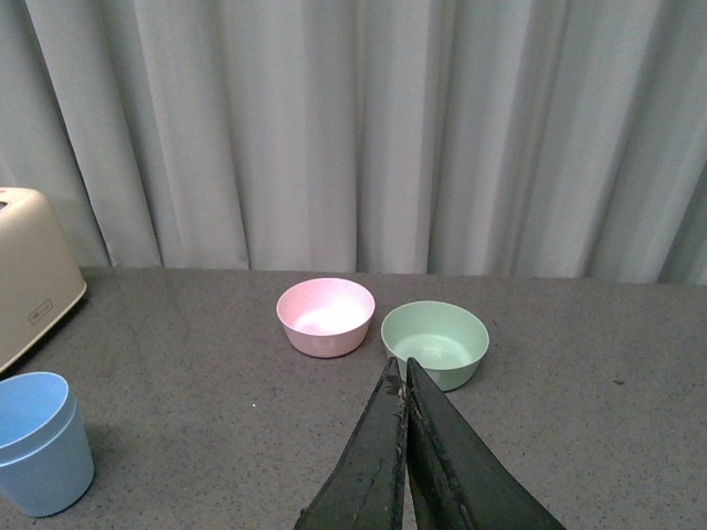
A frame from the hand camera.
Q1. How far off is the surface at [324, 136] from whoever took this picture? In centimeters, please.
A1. 58.8

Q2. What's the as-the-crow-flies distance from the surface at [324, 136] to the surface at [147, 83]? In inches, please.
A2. 9.4

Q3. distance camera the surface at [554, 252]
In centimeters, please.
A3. 69.5

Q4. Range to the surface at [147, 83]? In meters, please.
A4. 0.570

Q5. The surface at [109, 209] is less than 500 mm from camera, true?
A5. No.

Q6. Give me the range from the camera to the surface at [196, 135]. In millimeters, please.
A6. 586

